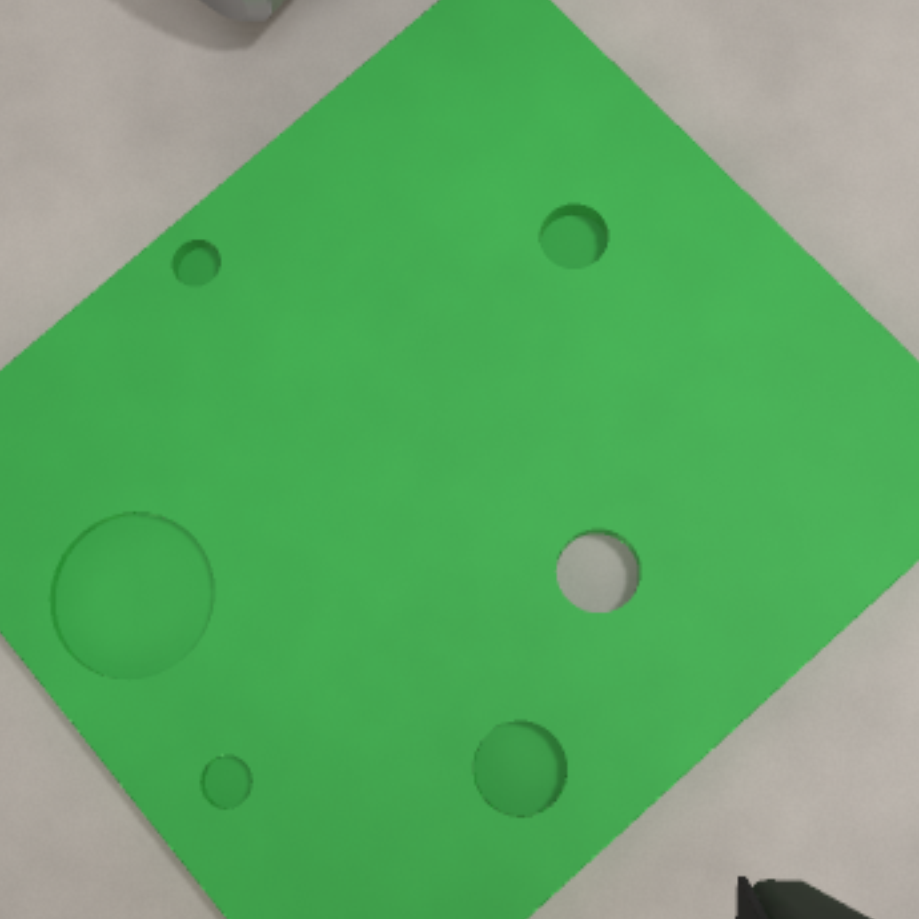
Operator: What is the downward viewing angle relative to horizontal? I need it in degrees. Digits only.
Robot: 77
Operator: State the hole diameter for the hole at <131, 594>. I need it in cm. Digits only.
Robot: 4.1
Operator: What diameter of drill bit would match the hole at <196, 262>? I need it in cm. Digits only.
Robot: 1.3
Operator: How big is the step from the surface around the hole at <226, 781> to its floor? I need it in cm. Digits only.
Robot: 0.4
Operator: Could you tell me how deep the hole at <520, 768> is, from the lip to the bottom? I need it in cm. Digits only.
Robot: 0.6
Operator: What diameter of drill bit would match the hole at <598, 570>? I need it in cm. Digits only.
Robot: 2.0
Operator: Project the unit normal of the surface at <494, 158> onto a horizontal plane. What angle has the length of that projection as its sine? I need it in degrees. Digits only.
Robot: 0
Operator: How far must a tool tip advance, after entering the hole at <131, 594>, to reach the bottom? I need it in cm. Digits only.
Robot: 0.3
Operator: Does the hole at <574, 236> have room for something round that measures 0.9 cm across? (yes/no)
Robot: yes
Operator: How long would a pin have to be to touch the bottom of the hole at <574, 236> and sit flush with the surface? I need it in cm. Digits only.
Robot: 0.7
